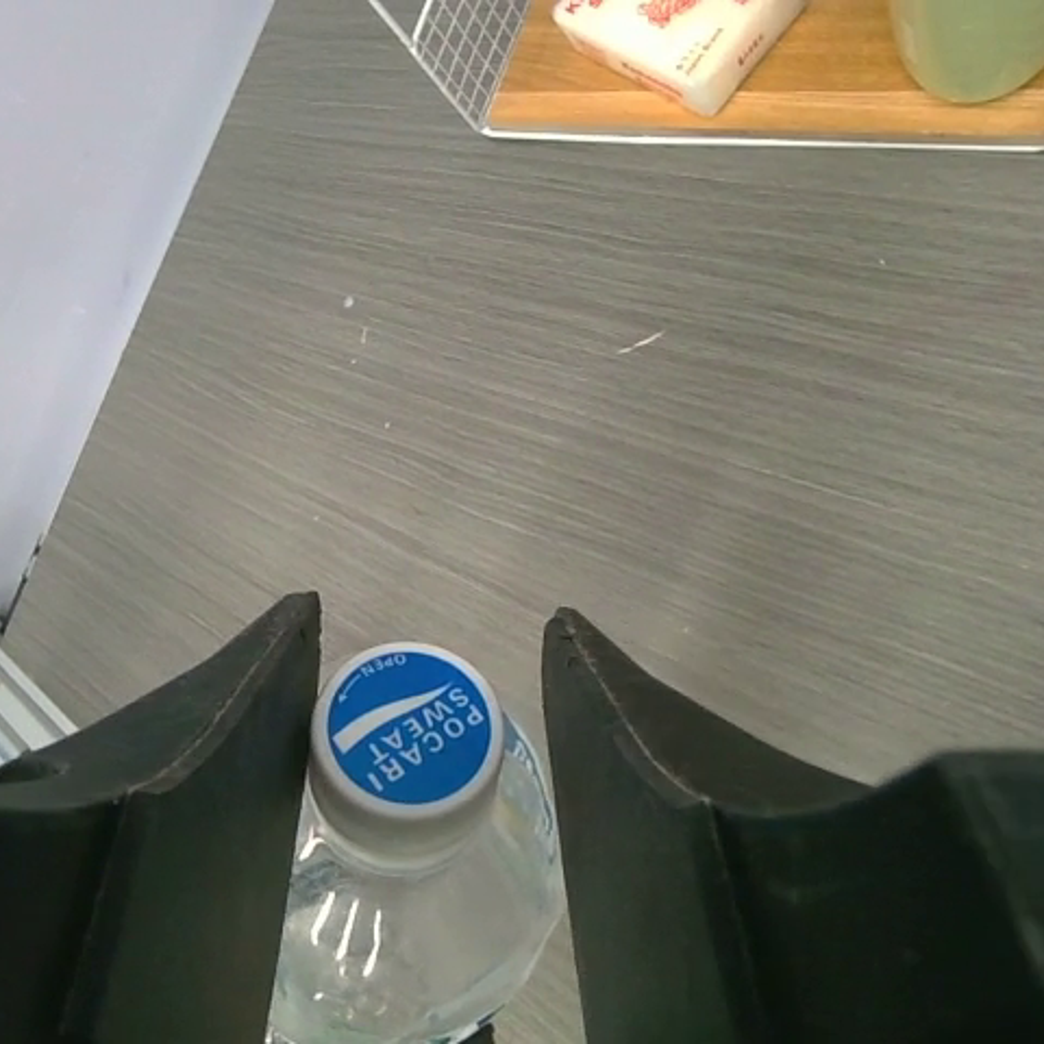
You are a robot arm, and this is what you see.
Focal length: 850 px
The blue label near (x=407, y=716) doesn't move. Which way, right or left, does the pale green bottle need to travel in the image to reach it? Return JSON.
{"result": "left"}

Moving the pale green bottle so it sits at the blue label: farther from the camera, or closer to the camera? Return JSON.
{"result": "closer"}

When the pale green bottle is moved to the blue label, is the motion up or down in the image? Return JSON.
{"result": "down"}

Is the blue label thinner than 0.4 inches across? Return JSON.
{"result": false}

